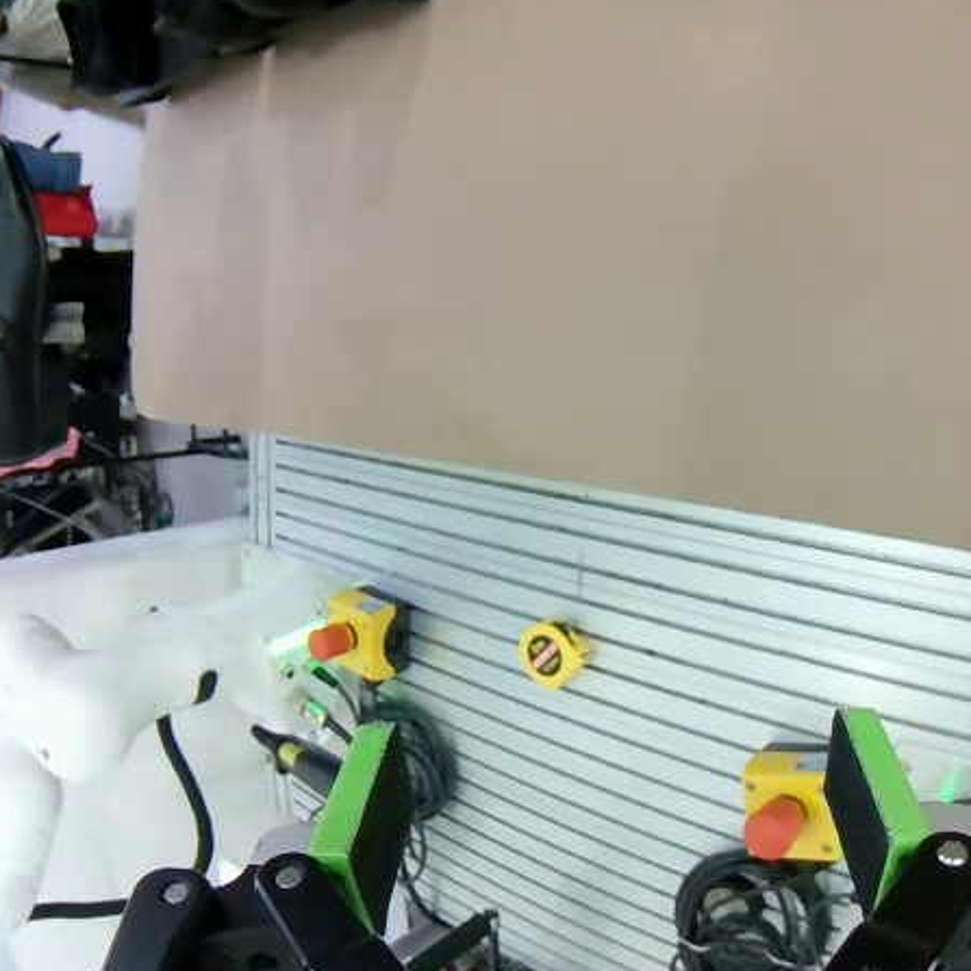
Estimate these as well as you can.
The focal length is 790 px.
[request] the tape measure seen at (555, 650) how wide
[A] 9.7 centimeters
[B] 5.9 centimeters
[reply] [B]
